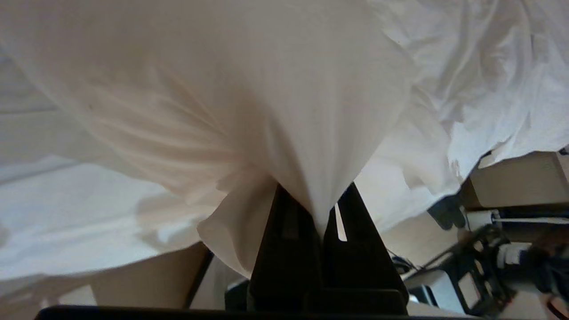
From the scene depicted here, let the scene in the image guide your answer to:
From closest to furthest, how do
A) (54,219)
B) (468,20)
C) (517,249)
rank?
(54,219) → (517,249) → (468,20)

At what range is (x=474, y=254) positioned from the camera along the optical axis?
0.557 metres

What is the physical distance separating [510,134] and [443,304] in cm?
59.9

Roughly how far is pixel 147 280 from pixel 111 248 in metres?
0.430

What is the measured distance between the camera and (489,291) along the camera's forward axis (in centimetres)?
55.9

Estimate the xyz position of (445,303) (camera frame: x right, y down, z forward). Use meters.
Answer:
(0.284, 0.247, 0.502)

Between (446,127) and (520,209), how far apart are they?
110.7 cm

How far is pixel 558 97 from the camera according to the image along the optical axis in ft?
2.781

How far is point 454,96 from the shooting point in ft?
2.125

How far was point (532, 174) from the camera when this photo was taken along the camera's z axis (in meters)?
1.244

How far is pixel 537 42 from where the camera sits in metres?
0.767

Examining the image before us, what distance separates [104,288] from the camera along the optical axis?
0.768 m

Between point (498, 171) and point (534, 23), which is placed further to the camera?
point (498, 171)

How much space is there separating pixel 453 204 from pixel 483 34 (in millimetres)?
1033

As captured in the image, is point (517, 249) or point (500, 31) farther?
point (500, 31)

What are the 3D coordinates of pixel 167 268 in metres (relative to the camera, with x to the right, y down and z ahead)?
(-0.336, 0.304, 0.832)

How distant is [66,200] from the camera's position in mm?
371

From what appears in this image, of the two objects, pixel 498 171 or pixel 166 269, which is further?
pixel 498 171

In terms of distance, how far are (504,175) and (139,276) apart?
1559mm

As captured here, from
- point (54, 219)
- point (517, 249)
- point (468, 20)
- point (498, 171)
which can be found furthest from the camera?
point (498, 171)

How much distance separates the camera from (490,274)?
1.853 feet

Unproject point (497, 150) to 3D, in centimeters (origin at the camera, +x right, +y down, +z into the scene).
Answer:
(67.5, -4.2, 90.0)

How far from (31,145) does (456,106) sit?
772 millimetres
